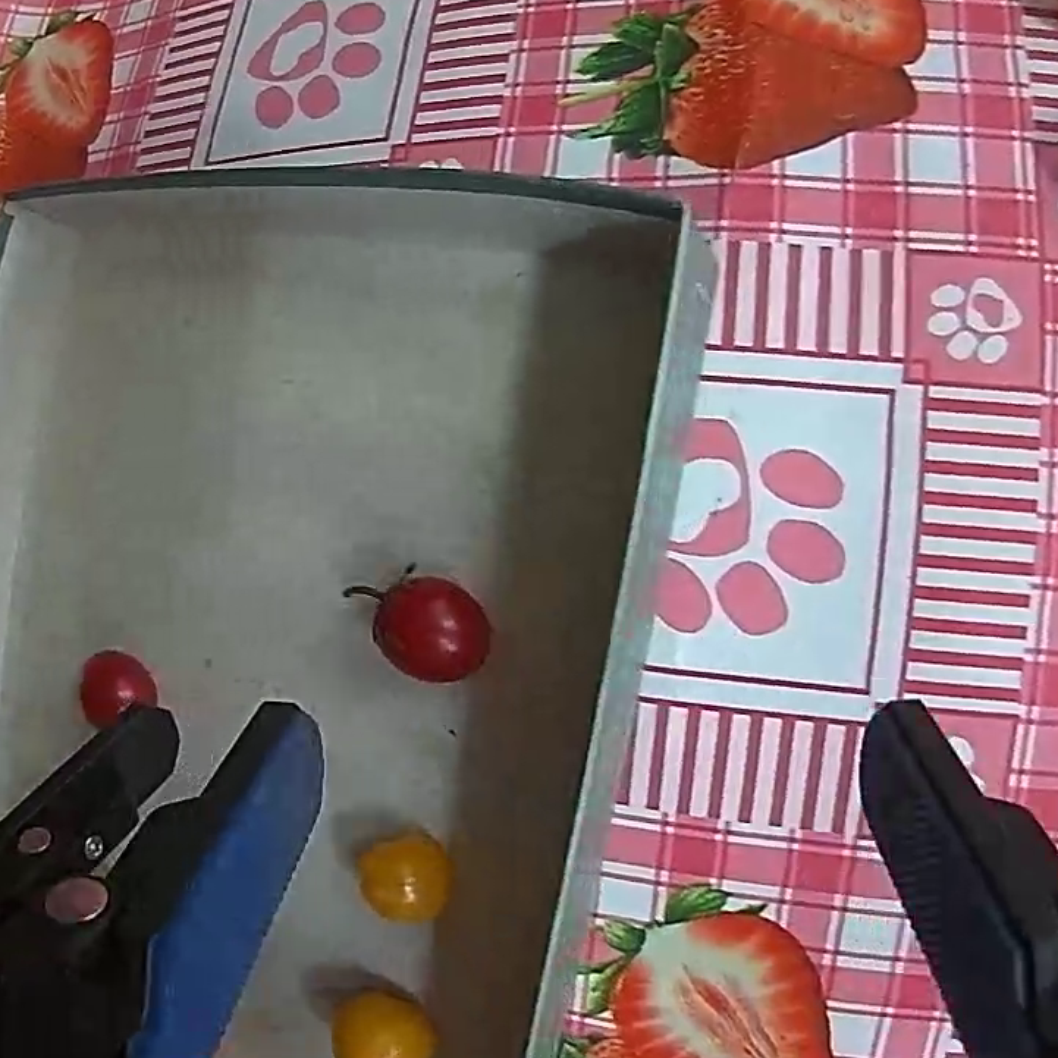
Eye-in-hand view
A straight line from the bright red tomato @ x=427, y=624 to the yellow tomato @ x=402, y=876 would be six centimetres long.
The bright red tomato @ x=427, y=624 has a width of two centimetres.
